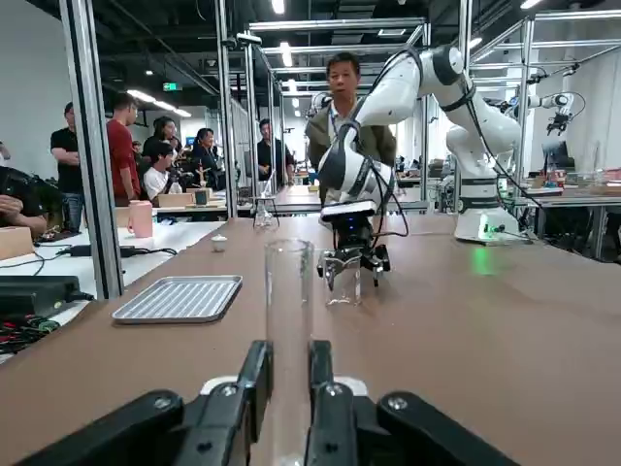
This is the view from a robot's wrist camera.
[request] What's the distance between the test tube at (289,296) and point (101,186), in cm?
[reply] 73.0 cm
[request] What's the distance between point (410,433) and point (466,31), in cm?
[reply] 210.6 cm
[request] What's the distance between point (270,316) and point (187,200), in cm?
[reply] 281.5 cm
[request] What's the distance between point (488,112) and point (19,251), in cm?
[reply] 161.2 cm
[request] how much behind point (488,112) is point (19,251)
In cm, please.
[reply] 18.8 cm
[request] Let me know the depth of the test tube at (289,296). In cm, please.
[reply] 14.1 cm
